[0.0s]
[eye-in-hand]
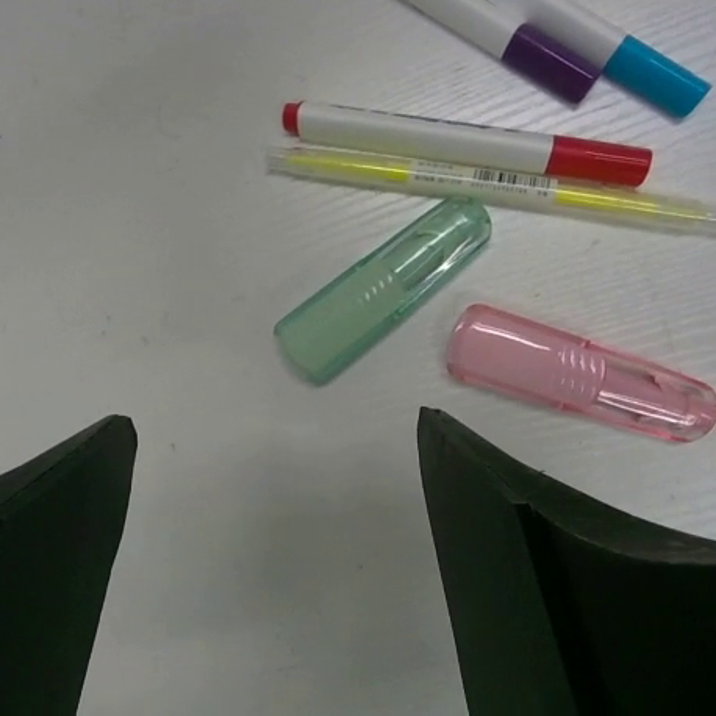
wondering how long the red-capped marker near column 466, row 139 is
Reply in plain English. Approximately 4.9 in.
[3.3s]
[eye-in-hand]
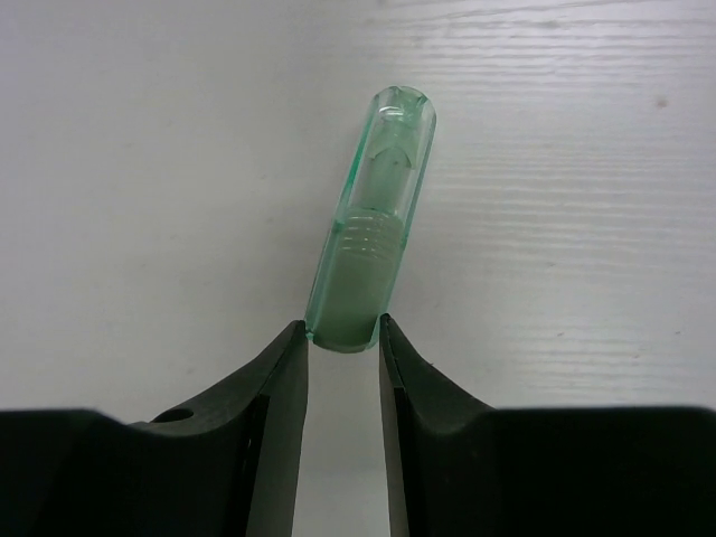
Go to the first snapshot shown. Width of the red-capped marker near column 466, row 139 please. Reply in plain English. Somewhere near 0.5 in.
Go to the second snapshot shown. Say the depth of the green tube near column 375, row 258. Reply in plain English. That's 5.5 in.
